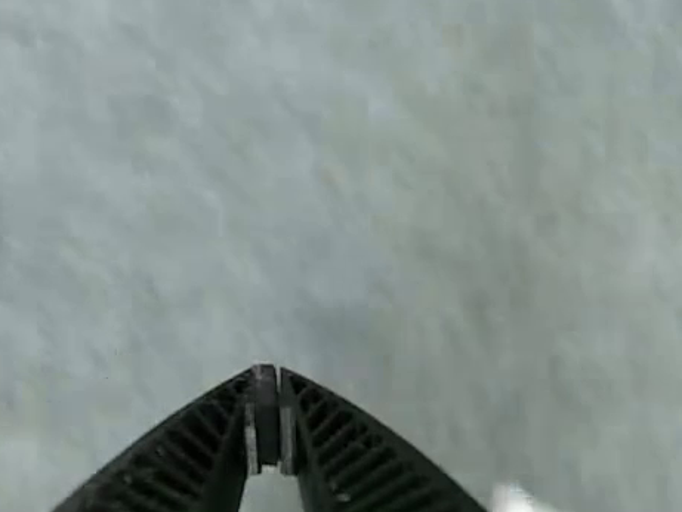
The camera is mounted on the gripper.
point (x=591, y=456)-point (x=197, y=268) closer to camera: Point (x=197, y=268).
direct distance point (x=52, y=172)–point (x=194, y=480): 4 in.
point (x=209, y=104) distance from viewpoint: 7 in.
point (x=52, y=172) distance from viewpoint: 6 in.
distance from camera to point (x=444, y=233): 7 in.
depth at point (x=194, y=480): 4 in.
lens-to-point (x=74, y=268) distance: 6 in.
